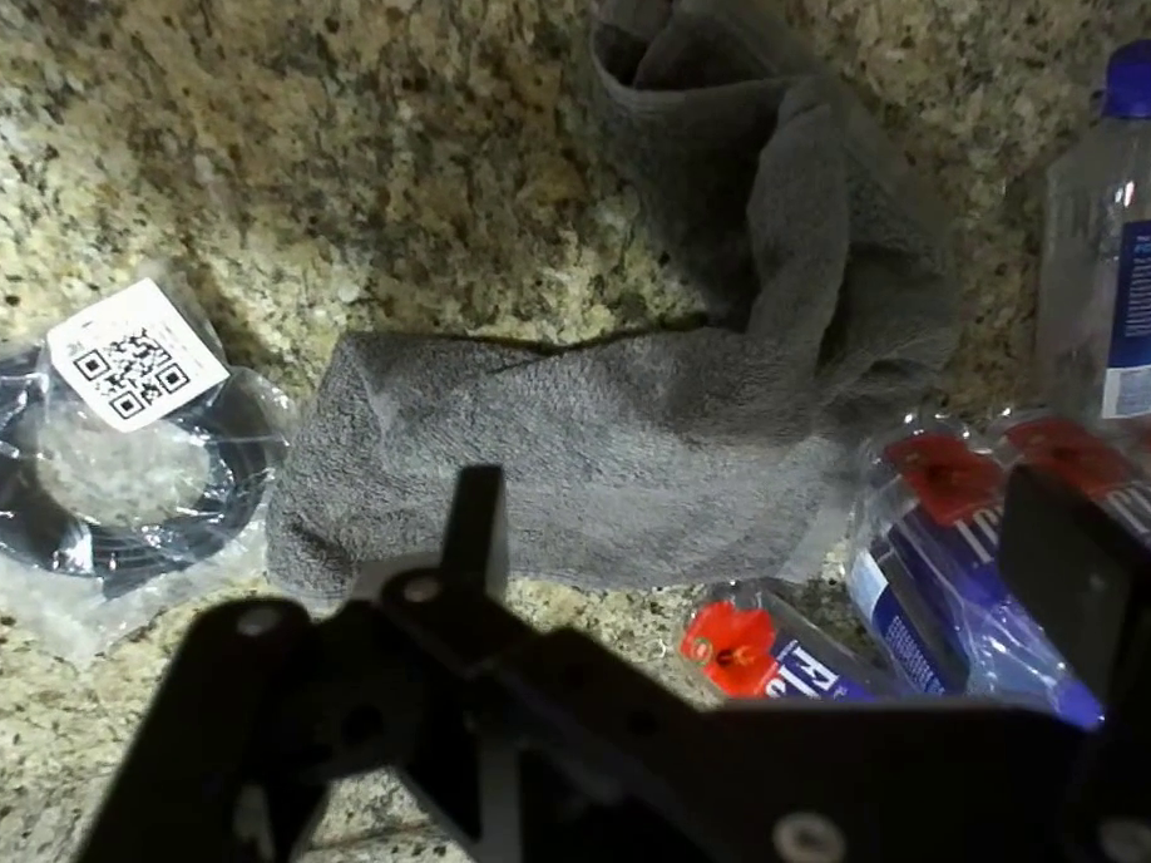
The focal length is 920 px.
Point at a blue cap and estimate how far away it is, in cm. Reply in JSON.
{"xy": [1150, 83], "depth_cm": 40.2}
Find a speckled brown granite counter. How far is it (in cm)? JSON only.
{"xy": [381, 161], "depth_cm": 37.5}
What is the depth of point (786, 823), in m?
0.070
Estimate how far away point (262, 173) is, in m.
0.369
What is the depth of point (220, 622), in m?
0.106
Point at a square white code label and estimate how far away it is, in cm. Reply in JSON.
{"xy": [138, 351], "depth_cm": 36.6}
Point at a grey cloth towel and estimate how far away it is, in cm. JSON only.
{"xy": [584, 460], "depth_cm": 34.9}
